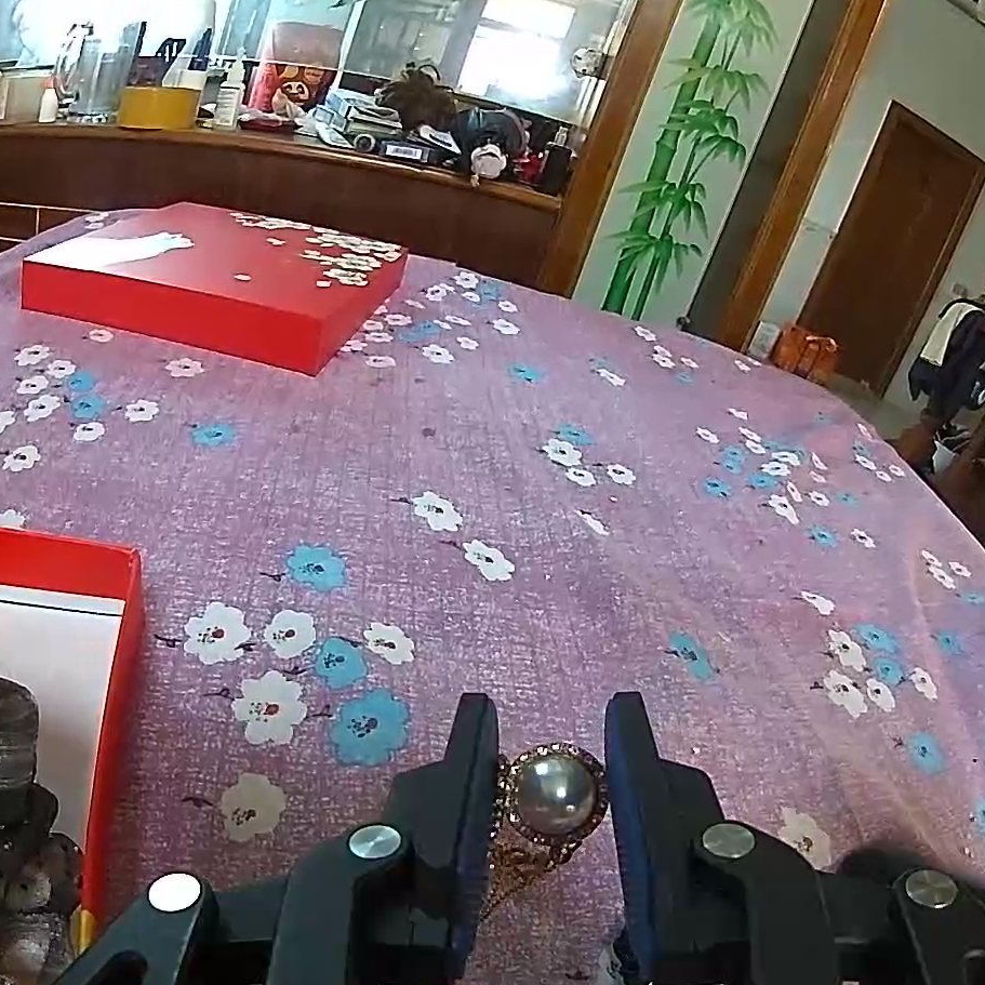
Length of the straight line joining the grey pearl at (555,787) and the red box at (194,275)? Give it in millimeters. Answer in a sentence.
Measured point to point, the grey pearl at (555,787) and the red box at (194,275) are 392mm apart.
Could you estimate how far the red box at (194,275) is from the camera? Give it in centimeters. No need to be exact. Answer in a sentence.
The depth of the red box at (194,275) is 35cm.
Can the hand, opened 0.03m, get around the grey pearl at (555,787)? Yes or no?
yes
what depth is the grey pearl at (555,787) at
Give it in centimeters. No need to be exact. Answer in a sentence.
Looking through the camera, the grey pearl at (555,787) is about 11cm away.
